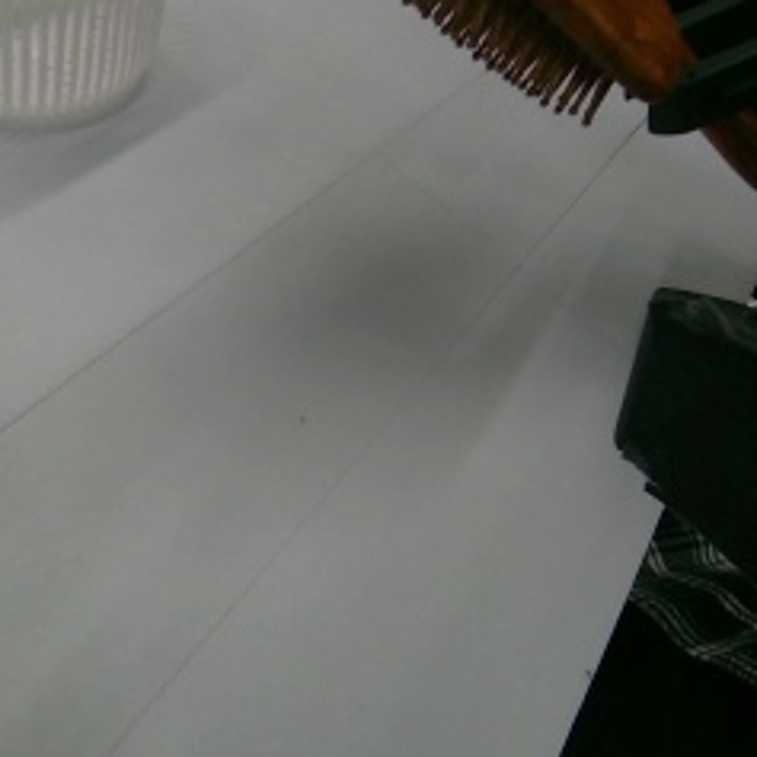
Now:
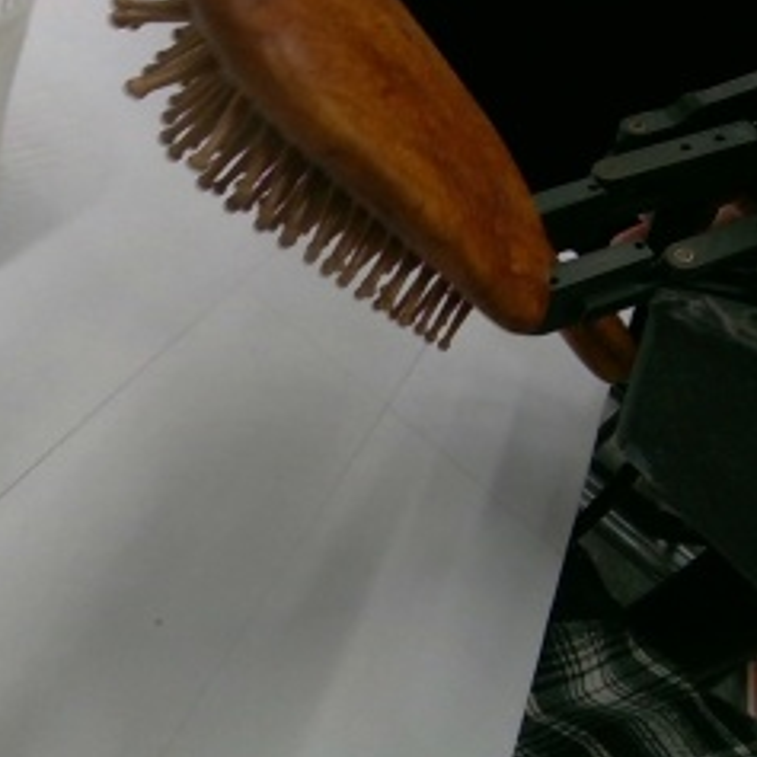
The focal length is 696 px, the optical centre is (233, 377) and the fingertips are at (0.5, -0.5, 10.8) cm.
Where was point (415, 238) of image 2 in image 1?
[550, 4]
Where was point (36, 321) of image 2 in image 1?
[191, 174]
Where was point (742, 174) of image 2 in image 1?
out of view
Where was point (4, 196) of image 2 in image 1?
[163, 71]
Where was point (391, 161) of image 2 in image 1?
out of view
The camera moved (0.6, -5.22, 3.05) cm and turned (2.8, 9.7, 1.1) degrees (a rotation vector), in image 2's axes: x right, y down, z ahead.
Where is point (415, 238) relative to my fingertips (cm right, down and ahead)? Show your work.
Same point in image 1: (550, 4)
Lens distortion: small
Corrected for the turn = (550, 4) rotated by (-2.8, -9.7, -1.1) degrees = (405, 62)
Parallax in y = 62 − 238 = -176 px
Pixels from centre = 62 − 377 = -315 px
Depth = (focal length × move down − pixels from centre × move ahead) ÷ parallax = (696 × (-5.22) − (-315) × 3.05) ÷ (-176) = (-3633.12 − (-960.75)) ÷ (-176) = -2672.37 ÷ (-176) = 15.2 cm
Right of the camera = (x − centre x) × depth ÷ focal length = (415 − 233) × 15.2 ÷ 696 = 4.0 cm
Down from the camera = (y − centre y) × depth ÷ focal length = (238 − 377) × 15.2 ÷ 696 = -3.0 cm
From the fingertips = (right, down, depth) − fingertips = (4.0, -3.0, 15.2) − (0.5, -0.5, 10.8) = (3.5, -2.5, 4.4) cm
Between the fingers? no
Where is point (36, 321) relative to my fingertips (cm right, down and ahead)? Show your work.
Same point in image 1: (191, 174)
Lens distortion: small
Corrected for the turn = (191, 174) rotated by (-2.8, -9.7, -1.1) degrees = (68, 208)
Parallax in y = 208 − 321 = -113 px
Pixels from centre = 208 − 377 = -169 px
Depth = (focal length × move down − pixels from centre × move ahead) ÷ parallax = (696 × (-5.22) − (-169) × 3.05) ÷ (-113) = (-3633.12 − (-515.45)) ÷ (-113) = -3117.67 ÷ (-113) = 27.6 cm
Right of the camera = (x − centre x) × depth ÷ focal length = (36 − 233) × 27.6 ÷ 696 = -7.8 cm
Down from the camera = (y − centre y) × depth ÷ focal length = (321 − 377) × 27.6 ÷ 696 = -2.2 cm
From the fingertips = (right, down, depth) − fingertips = (-7.8, -2.2, 27.6) − (0.5, -0.5, 10.8) = (-8.3, -1.7, 16.8) cm
Between the fingers? no
